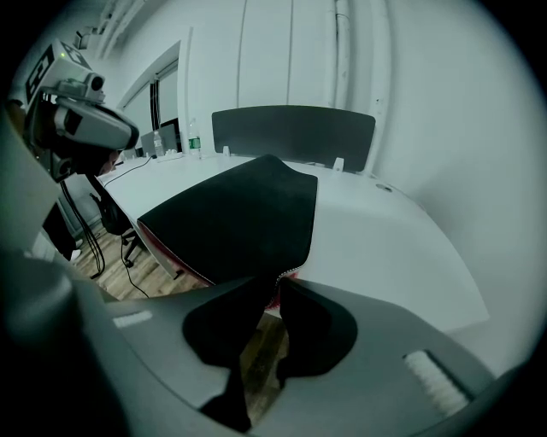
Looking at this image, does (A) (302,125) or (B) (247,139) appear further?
(B) (247,139)

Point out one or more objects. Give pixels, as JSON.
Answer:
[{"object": "office chair", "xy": [108, 214]}]

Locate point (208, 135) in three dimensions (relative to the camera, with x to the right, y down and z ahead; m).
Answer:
(-0.458, -0.568, 0.772)

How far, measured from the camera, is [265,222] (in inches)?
7.18

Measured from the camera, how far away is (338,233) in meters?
0.187

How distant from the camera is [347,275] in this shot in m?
0.128

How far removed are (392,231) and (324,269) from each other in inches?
7.05

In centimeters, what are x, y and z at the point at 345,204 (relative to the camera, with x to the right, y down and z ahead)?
(16.1, -2.5, 26.6)

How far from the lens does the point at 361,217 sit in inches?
8.96

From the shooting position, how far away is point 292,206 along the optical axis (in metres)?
0.223

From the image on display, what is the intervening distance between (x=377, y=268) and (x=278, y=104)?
2.588ft

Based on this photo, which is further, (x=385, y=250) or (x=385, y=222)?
(x=385, y=222)

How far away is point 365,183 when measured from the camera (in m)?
0.411

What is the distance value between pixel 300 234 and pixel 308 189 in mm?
153

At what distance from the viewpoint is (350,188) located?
35.5 cm

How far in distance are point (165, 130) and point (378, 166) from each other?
1.457m

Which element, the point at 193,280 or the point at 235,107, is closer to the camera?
the point at 235,107

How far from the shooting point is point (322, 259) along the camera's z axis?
0.148m
